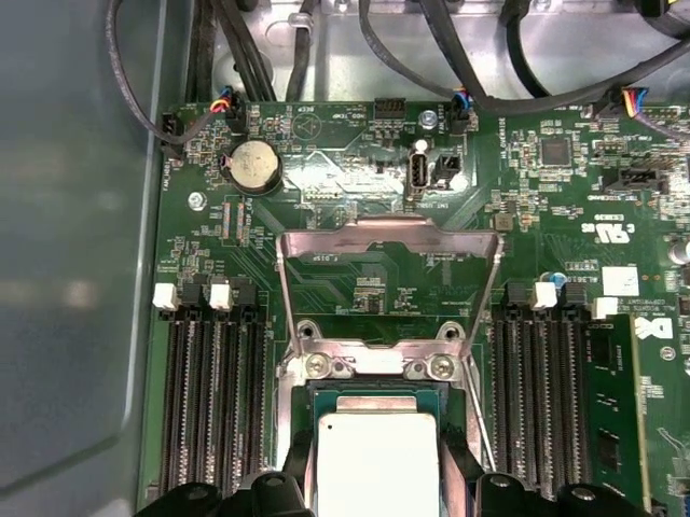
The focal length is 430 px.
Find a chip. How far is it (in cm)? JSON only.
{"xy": [554, 148], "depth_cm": 17.3}
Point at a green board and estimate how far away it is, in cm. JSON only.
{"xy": [525, 183], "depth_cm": 17.2}
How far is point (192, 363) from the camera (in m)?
0.162
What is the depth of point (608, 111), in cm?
17.0
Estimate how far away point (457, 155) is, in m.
0.166
